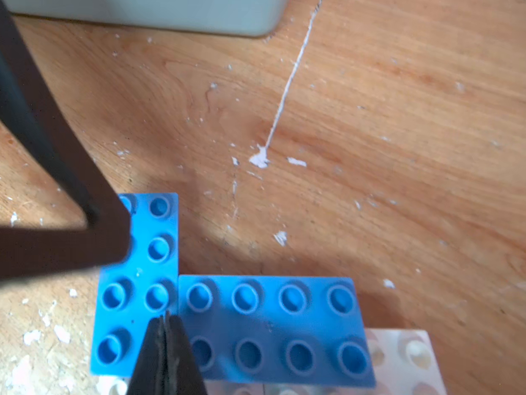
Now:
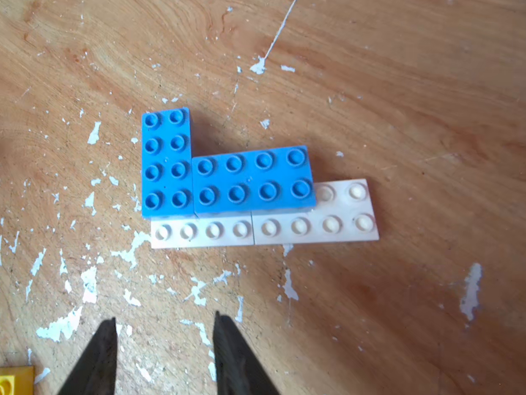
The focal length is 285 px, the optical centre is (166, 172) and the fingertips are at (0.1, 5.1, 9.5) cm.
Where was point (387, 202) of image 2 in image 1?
[471, 360]
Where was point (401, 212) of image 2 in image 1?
[494, 376]
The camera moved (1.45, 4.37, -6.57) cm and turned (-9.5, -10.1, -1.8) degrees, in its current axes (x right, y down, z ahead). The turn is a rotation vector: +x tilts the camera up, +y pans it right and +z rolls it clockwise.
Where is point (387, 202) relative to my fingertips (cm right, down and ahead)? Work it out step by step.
Same point in image 1: (471, 360)
Lens distortion: small
Without the rotation = (471, 360) rotated by (9.5, 10.1, 1.8) degrees = (553, 343)
Disparity in x = 553 − 387 = 166 px
Pixels from centre = 553 − 166 = 387 px
Depth = (focal length × move right − pixels from centre × move ahead) ÷ disparity = (285 × 1.45 − 387 × (-6.57)) ÷ 166 = (413.25 − (-2542.59)) ÷ 166 = 2955.84 ÷ 166 = 17.8 cm
Right of the camera = (x − centre x) × depth ÷ focal length = (387 − 166) × 17.8 ÷ 285 = 13.8 cm
Down from the camera = (y − centre y) × depth ÷ focal length = (202 − 172) × 17.8 ÷ 285 = 1.9 cm
Offset = (right, down, depth) − fingertips = (13.8, 1.9, 17.8) − (0.1, 5.1, 9.5) = (13.7, -3.2, 8.3) cm
Would closing now pinch that exact spot? no
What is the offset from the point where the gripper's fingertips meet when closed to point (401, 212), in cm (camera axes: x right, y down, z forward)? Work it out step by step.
Same point in image 1: (494, 376)
Lens distortion: small
Without the rotation = (494, 376) rotated by (9.5, 10.1, 1.8) degrees = (580, 363)
Disparity in x = 580 − 401 = 179 px
Pixels from centre = 580 − 166 = 414 px
Depth = (focal length × move right − pixels from centre × move ahead) ÷ disparity = (285 × 1.45 − 414 × (-6.57)) ÷ 179 = (413.25 − (-2719.98)) ÷ 179 = 3133.23 ÷ 179 = 17.5 cm
Right of the camera ≈ 14.5 cm
Down from the camera ≈ 2.3 cm
Offset = (right, down, depth) − fingertips = (14.5, 2.3, 17.5) − (0.1, 5.1, 9.5) = (14.4, -2.8, 8.0) cm
Would closing now pinch that exact spot? no
